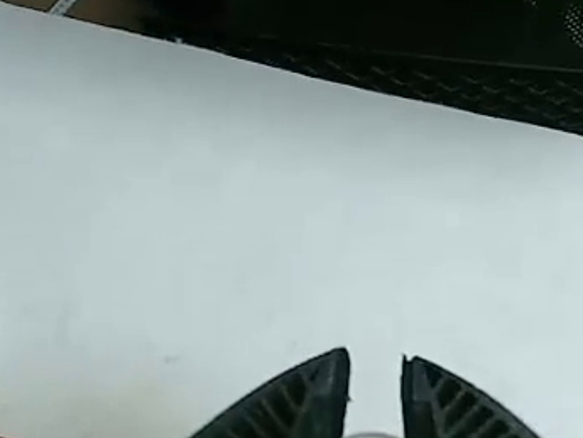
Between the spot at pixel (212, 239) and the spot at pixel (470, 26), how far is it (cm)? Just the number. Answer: 24.9
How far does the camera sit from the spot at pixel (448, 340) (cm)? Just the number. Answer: 30.0
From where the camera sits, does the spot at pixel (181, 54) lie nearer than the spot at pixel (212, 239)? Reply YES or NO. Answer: NO
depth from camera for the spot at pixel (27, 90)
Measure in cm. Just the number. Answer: 40.9
